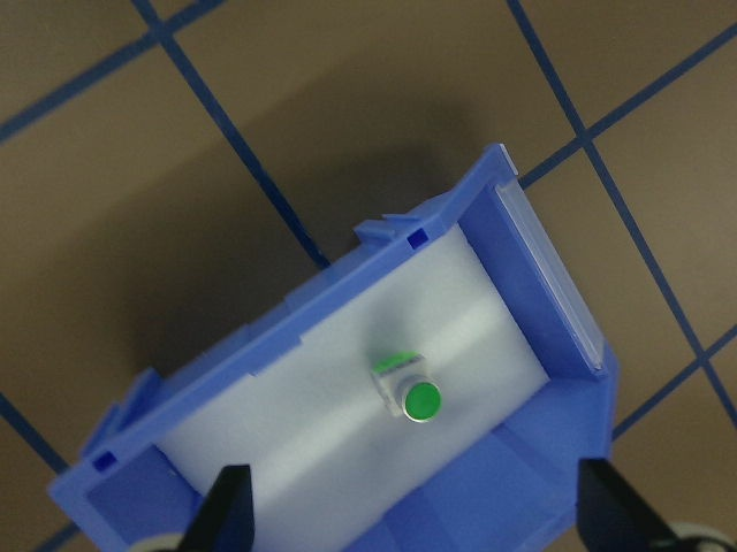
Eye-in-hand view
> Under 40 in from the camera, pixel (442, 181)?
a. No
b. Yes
b
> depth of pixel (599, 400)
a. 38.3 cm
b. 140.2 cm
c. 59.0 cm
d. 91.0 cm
a
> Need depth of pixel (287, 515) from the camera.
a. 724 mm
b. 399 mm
b
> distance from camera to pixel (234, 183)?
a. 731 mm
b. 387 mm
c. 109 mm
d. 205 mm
b
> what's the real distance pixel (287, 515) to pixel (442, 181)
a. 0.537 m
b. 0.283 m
b
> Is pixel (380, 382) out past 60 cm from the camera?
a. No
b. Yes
a
